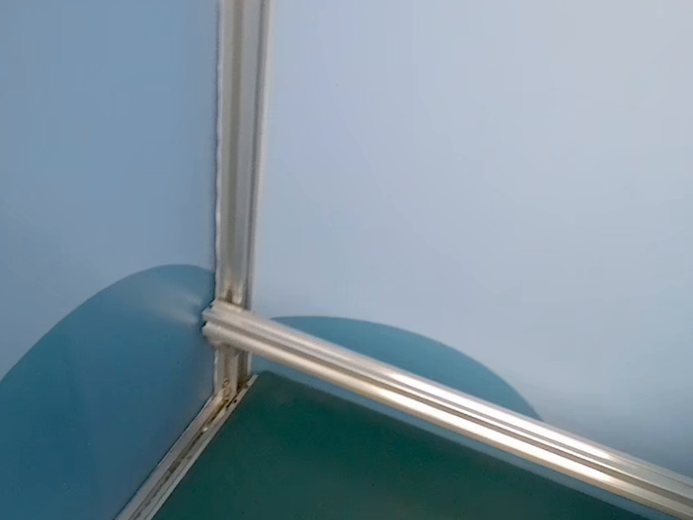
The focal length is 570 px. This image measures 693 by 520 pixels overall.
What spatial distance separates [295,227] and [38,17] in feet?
1.018

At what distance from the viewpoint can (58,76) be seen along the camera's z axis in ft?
1.201

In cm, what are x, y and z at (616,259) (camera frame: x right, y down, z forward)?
(24.3, 0.4, 51.8)

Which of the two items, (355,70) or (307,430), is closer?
(355,70)

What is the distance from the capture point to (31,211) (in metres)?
0.365

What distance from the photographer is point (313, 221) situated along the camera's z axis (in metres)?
0.607

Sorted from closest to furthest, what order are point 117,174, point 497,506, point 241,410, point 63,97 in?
point 63,97, point 117,174, point 497,506, point 241,410

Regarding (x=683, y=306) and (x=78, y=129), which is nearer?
(x=78, y=129)

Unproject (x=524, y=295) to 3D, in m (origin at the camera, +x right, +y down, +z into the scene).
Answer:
(0.176, 0.037, 0.562)

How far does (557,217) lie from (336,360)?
261 millimetres

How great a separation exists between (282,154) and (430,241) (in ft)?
0.545

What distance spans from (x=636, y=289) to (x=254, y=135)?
0.382m

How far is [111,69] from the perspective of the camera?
0.412m

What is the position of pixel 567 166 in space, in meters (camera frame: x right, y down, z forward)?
(0.188, -0.069, 0.503)

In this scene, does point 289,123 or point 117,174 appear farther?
point 289,123

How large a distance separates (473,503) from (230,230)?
37.0 cm

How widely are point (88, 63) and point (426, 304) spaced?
0.363m

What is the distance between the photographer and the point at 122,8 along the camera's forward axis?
411 millimetres

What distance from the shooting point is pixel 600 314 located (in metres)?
0.543

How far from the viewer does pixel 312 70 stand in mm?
546

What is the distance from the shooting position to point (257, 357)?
654mm

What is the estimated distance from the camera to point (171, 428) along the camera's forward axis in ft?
1.930

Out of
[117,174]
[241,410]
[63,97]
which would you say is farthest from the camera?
[241,410]
